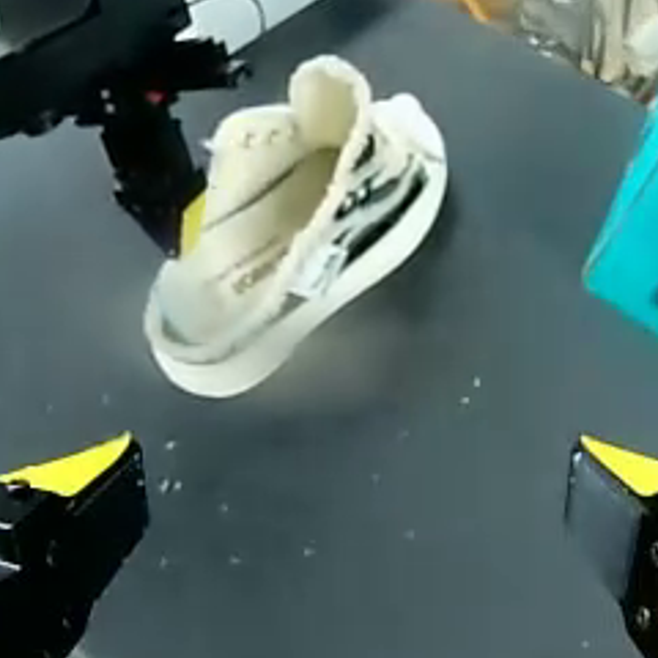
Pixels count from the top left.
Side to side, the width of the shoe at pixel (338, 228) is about 5 inches.
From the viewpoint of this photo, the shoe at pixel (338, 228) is 13 inches away.
